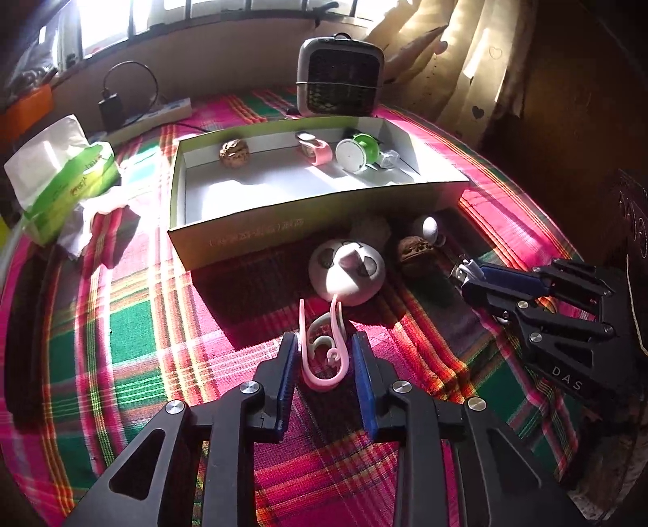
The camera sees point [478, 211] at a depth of 22.4 centimetres.
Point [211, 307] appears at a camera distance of 13.4 centimetres.
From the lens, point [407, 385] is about 7.7 centimetres away.
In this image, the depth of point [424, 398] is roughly 7.0 centimetres.
